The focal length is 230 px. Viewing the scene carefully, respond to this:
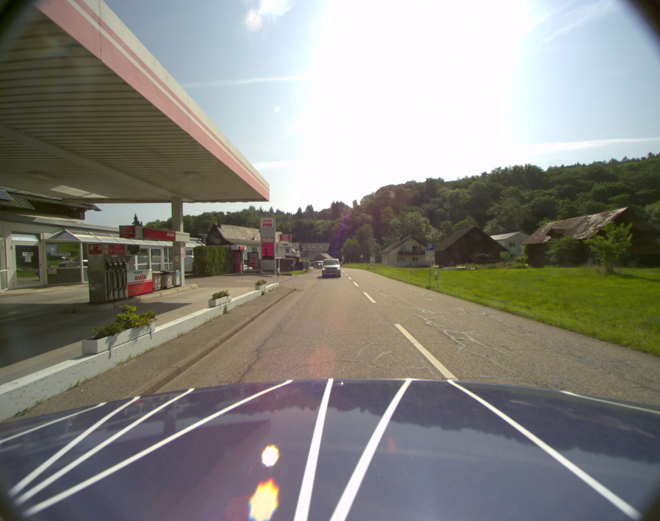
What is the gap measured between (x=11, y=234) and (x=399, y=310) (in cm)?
1766

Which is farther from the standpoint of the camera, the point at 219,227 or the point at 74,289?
the point at 219,227

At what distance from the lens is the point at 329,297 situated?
1234cm

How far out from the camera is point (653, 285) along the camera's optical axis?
46.9 ft

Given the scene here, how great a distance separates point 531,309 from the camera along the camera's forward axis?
31.2 feet

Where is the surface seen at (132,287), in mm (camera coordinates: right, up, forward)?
(-7230, -875, 8409)

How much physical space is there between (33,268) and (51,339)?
10.8 m

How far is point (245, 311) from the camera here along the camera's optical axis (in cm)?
744

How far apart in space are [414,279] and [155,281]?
20.7 m

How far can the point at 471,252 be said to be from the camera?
41.3 m

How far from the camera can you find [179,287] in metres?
11.1

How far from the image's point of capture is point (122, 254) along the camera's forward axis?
801 cm

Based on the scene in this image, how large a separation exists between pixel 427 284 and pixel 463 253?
89.7 ft

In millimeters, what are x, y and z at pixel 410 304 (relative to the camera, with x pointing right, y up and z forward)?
(3403, -1759, 9957)

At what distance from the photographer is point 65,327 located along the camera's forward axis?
5.96 m

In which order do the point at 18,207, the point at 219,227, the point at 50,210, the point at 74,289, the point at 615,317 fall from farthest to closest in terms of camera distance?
the point at 219,227 → the point at 50,210 → the point at 18,207 → the point at 74,289 → the point at 615,317

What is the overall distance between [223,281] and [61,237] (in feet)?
28.2

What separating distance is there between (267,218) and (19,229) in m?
16.6

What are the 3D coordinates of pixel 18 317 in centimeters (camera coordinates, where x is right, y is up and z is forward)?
(-940, -163, 696)

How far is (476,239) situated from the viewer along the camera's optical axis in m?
41.1

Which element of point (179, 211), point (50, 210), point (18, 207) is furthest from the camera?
point (50, 210)
